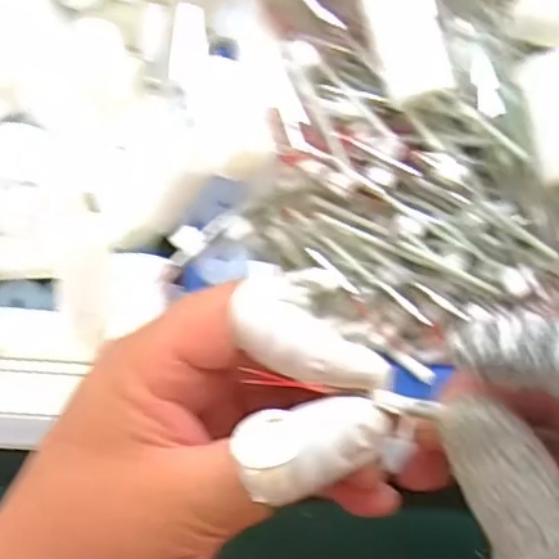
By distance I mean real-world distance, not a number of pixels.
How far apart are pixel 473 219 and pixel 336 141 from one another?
0.056m

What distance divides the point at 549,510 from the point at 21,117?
23.6 centimetres

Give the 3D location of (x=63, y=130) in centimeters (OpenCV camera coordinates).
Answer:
(-8.6, -5.9, 30.5)

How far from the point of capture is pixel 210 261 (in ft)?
0.926

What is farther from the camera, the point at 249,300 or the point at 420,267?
the point at 420,267

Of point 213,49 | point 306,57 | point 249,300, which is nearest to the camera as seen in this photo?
point 249,300

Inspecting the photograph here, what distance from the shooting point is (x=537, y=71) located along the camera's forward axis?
0.250 metres

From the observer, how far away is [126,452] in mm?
203

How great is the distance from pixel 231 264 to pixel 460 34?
0.116m

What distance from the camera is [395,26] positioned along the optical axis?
10.12 inches

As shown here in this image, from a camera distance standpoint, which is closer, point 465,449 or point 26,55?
point 465,449

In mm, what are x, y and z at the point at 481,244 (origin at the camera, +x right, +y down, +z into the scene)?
(73, -12, 272)

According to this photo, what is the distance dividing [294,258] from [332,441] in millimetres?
102

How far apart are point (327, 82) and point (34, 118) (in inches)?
4.58

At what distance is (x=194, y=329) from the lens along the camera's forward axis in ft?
0.694

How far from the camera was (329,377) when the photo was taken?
0.209 meters

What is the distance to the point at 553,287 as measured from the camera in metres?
0.274

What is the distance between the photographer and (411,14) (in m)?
0.258

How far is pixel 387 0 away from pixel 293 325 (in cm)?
12.0

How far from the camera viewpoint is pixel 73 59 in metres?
0.291

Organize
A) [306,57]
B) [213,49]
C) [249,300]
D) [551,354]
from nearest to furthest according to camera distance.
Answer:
[551,354] → [249,300] → [306,57] → [213,49]

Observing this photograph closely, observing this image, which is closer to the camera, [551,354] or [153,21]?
[551,354]

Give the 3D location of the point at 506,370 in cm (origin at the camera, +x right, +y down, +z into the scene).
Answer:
(5.9, 2.4, 19.4)
